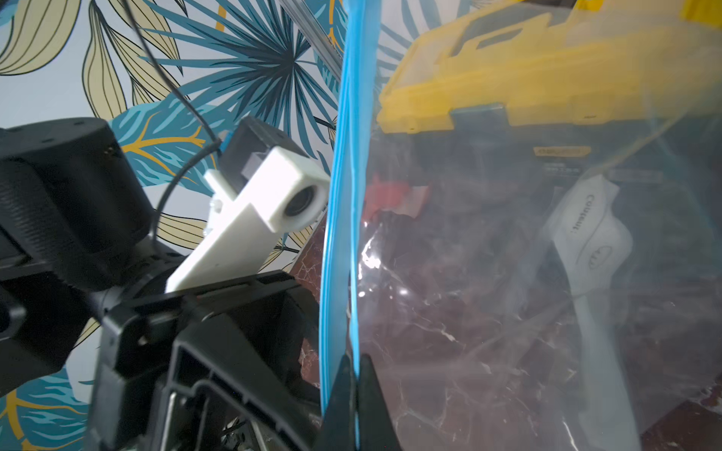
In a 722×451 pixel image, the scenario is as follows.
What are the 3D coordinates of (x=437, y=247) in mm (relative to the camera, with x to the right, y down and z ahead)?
(125, 33, 425)

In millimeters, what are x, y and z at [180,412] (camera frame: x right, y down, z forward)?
(-71, 69, 100)

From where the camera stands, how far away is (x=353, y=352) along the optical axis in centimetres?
9.0

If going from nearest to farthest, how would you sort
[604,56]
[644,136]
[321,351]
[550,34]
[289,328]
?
1. [321,351]
2. [289,328]
3. [604,56]
4. [644,136]
5. [550,34]

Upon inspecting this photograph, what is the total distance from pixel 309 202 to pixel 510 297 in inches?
12.18

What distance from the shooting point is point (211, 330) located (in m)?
0.104

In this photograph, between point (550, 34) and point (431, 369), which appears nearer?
point (550, 34)

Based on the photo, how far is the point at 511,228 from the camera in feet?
1.210

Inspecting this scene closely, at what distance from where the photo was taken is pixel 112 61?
432mm

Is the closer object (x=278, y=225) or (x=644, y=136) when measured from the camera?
(x=278, y=225)

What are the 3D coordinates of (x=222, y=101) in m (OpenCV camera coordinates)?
(-0.307, -0.255, 0.551)

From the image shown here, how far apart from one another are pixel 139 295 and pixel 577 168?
16.71 inches

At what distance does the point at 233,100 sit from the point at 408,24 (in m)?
0.403

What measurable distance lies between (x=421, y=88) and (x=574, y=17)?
15.9 cm

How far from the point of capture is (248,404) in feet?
0.317

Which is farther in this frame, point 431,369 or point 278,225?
point 431,369

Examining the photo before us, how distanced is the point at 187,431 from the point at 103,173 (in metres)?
0.124

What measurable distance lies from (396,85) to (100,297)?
40.7cm

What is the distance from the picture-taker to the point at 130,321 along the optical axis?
0.317ft

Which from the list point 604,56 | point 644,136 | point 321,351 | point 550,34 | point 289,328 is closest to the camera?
point 321,351

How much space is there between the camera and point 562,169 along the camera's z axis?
0.320m

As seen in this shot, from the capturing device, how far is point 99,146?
0.414 ft

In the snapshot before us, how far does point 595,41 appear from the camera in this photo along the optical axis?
216 mm
